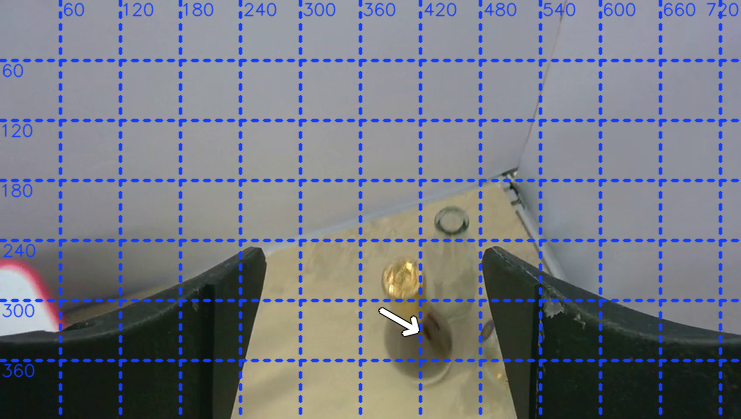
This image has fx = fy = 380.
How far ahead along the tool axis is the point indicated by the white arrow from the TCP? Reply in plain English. Counting only the direction the gripper points, the point indicated by the white arrow is ahead of the jaw tips by 3.9 centimeters.
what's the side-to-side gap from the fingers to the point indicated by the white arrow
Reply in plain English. The lateral move that lines the hand up with the point indicated by the white arrow is 3.3 centimeters right.
